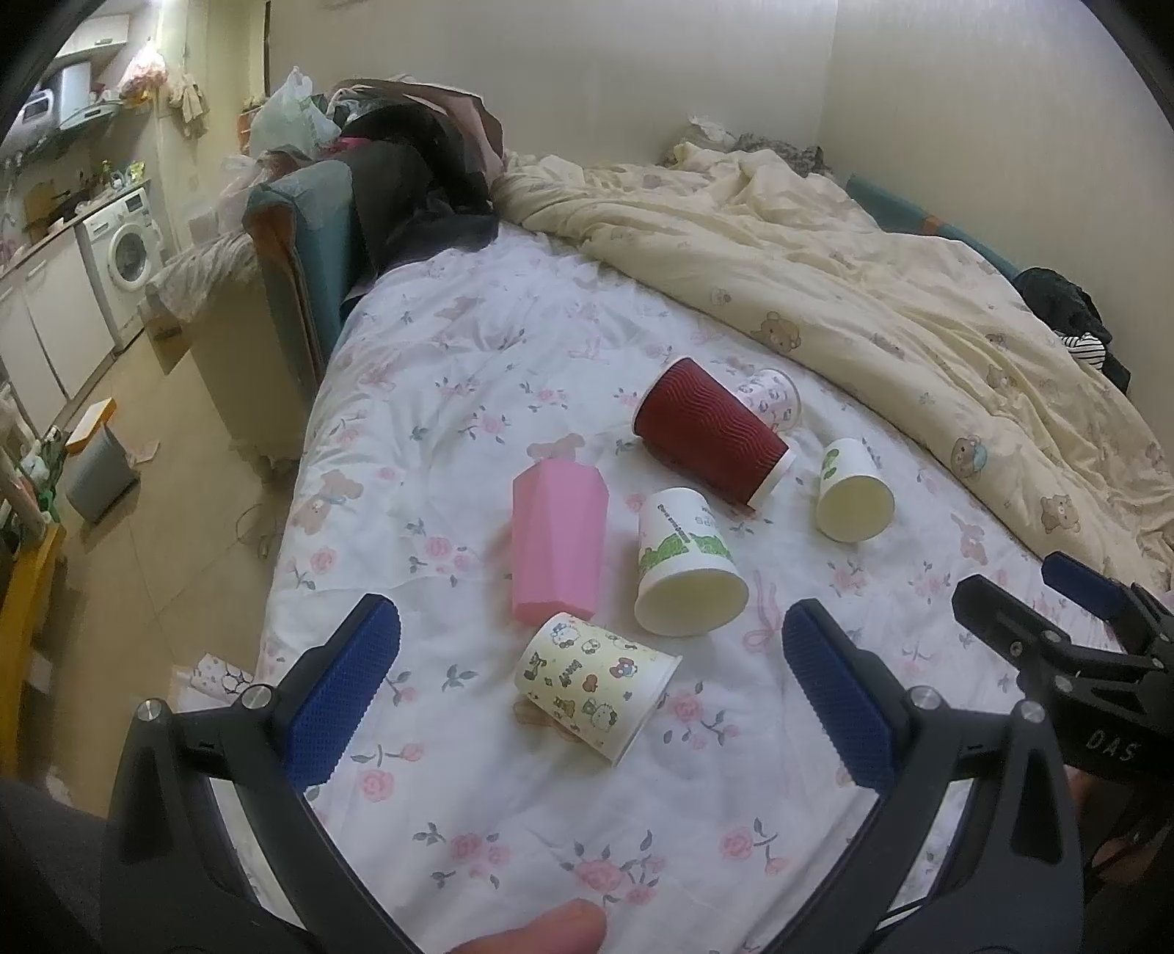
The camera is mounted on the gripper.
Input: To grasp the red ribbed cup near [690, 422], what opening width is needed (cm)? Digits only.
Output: 7.6
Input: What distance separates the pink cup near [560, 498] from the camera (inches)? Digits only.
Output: 11.1
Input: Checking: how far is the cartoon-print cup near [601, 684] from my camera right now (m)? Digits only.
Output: 0.200
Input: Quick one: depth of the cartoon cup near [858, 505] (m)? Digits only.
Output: 0.330
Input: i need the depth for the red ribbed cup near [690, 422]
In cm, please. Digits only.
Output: 35.9
